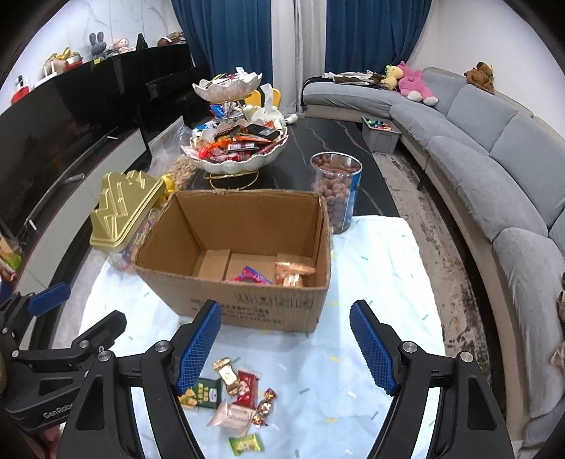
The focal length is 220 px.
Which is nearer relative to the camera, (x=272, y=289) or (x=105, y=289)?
(x=272, y=289)

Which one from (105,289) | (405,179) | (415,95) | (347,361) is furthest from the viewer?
(415,95)

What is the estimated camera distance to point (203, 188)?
57.3 cm

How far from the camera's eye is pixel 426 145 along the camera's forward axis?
3.227 ft

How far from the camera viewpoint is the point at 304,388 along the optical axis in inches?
10.19

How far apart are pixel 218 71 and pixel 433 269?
2702 millimetres

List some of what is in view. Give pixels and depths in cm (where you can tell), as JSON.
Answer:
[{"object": "small red-blue packet", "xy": [254, 275], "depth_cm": 36.3}, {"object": "green cracker pack", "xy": [202, 394], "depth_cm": 23.7}, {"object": "small green candy", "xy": [247, 443]}, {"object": "gold packet", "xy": [225, 374], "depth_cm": 26.7}, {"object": "open cardboard box", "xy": [247, 303], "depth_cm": 23.5}, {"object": "gold lid", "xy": [120, 211], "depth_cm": 33.2}]

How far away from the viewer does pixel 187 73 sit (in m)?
1.49

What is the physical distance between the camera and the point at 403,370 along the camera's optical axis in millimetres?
65

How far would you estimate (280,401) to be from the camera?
24.8cm

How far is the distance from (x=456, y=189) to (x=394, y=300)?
800 millimetres

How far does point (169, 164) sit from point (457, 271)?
1.24 meters

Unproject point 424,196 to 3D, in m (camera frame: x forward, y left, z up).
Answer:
(1.169, -0.893, 0.299)

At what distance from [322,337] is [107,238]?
1.400 ft

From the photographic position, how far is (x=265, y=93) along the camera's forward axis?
2.232 feet

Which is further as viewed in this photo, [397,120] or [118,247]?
[397,120]

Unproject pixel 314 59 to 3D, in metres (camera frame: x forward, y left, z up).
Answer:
(1.783, -0.318, 2.068)

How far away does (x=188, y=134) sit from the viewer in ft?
1.93
